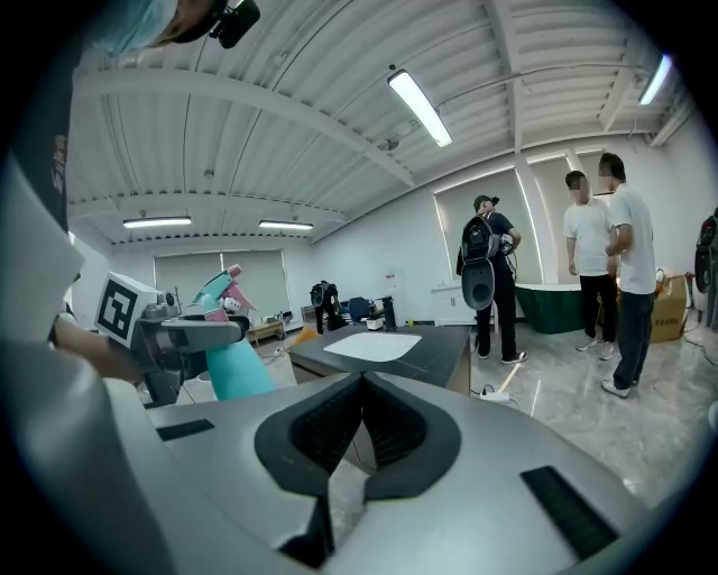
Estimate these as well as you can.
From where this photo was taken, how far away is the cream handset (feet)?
The camera can't see the cream handset from here.

